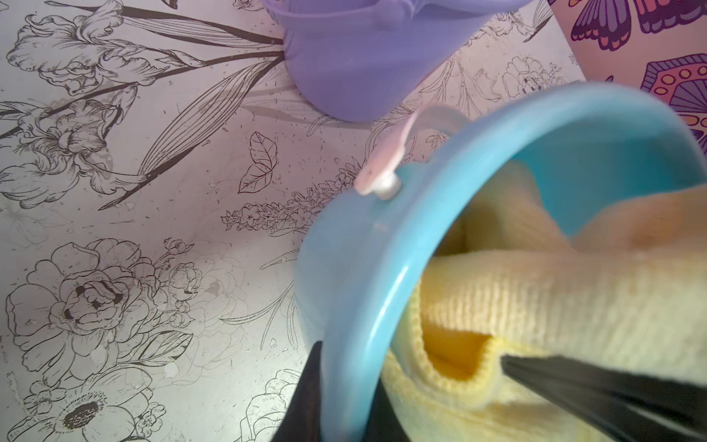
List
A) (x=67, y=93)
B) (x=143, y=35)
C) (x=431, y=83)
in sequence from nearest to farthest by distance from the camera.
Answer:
(x=67, y=93) < (x=143, y=35) < (x=431, y=83)

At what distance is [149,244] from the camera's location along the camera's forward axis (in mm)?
229

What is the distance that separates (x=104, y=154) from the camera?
23.0 centimetres

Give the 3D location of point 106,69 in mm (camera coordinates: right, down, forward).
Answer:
(-229, -135, 241)

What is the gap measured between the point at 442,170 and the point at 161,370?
277 millimetres

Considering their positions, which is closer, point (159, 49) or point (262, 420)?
point (262, 420)

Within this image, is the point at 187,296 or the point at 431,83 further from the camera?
the point at 431,83

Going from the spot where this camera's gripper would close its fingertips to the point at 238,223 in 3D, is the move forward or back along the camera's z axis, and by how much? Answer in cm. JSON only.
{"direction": "forward", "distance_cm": 15.6}

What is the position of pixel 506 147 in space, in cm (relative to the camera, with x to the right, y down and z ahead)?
(4.4, -1.7, 6.5)

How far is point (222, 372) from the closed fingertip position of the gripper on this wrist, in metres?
0.193

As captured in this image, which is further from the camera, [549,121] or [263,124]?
[263,124]

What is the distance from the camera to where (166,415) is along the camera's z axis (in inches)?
8.41

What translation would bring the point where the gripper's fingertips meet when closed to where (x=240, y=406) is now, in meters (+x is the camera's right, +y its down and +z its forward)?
(-0.093, 0.113, 0.134)

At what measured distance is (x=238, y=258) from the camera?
0.247 m

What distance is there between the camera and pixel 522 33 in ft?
1.353

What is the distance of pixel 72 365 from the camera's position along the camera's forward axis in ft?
0.665

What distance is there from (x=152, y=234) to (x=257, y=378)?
0.528 ft

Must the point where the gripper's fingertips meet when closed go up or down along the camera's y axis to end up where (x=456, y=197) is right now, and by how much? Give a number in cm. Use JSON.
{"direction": "up", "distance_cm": 5.5}

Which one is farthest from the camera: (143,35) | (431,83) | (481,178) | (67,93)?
(431,83)

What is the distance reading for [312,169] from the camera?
0.920 feet

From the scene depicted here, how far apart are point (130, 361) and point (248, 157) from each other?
0.658 ft

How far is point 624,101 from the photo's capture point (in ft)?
0.260

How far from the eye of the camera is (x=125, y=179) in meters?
0.232

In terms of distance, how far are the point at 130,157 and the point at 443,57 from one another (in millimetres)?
294

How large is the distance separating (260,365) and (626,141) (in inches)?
11.27

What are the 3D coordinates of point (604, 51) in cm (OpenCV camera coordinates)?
(46.6, -27.3, 43.7)

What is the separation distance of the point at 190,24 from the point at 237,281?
0.865ft
